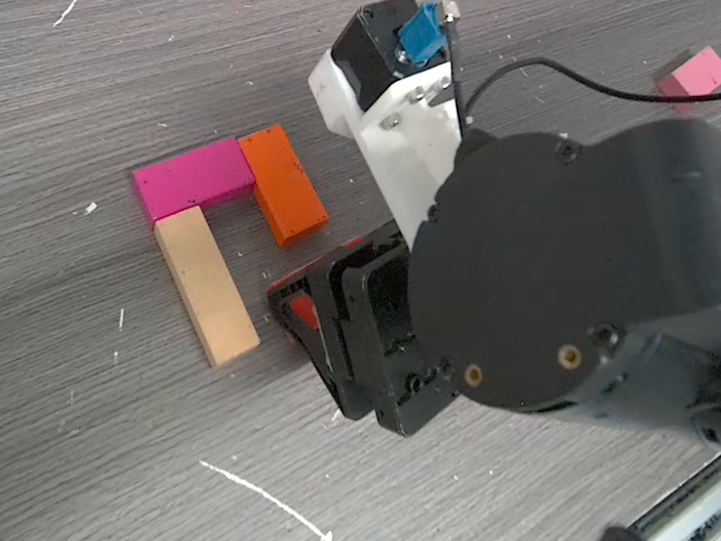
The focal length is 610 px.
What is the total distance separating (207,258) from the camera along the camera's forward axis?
30.4cm

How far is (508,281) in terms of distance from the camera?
13.5 centimetres

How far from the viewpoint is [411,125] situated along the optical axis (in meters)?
0.232

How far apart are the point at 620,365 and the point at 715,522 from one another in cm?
33.9

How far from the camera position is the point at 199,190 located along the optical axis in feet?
1.027

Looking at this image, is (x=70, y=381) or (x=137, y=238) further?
(x=137, y=238)

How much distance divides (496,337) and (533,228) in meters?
0.023

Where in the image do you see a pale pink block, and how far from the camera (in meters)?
(695, 75), 0.509 meters

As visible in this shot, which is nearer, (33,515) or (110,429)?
(33,515)

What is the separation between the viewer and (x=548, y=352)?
126 mm

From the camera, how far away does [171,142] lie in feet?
1.084

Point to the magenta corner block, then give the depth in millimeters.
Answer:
(195, 175), 314 millimeters

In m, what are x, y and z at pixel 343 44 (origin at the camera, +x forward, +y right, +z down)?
(0.233, -0.008, -0.083)

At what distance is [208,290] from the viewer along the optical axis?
0.299 metres

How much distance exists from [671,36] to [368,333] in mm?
444

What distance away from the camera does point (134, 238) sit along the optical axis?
1.006ft

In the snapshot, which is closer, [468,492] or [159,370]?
[159,370]

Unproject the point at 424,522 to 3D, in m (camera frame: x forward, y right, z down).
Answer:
(0.324, 0.029, 0.117)

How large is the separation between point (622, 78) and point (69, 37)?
1.320 ft
